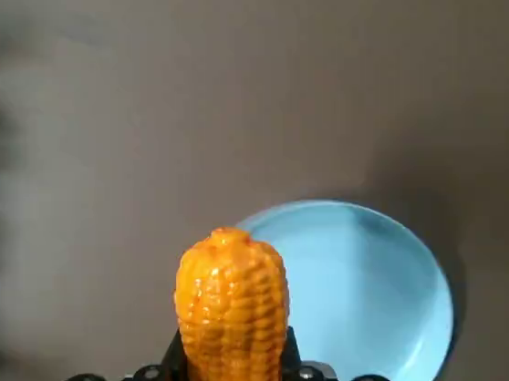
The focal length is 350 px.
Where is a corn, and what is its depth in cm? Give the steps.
Pixel: (231, 289)
Endpoints: (181, 331), (285, 331)
Span in pixels = 285 - 181 = 104 px
Actual span ≈ 3.6 cm
Depth = focal length * actual span / span in pixels = 350 * 3.6 / 104 = 12.1 cm
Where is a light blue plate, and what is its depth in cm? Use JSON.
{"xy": [372, 306], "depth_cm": 25.8}
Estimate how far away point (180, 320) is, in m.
0.122
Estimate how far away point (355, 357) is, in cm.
26.7
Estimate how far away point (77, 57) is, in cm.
23.6
